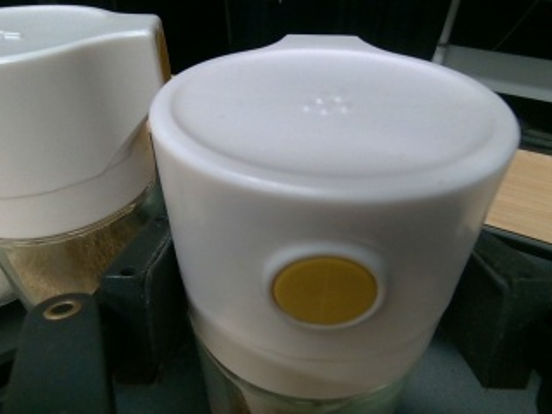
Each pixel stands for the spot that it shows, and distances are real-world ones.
range the point at (514, 43) to the point at (502, 392):
178 cm
excess range of the point at (514, 43) relative to the point at (502, 392):
136 cm
distance from camera to the point at (535, 163):
32 cm
distance between the point at (33, 223) and the point at (545, 223):
30 cm
d(the point at (535, 163), the point at (88, 273)):
35 cm
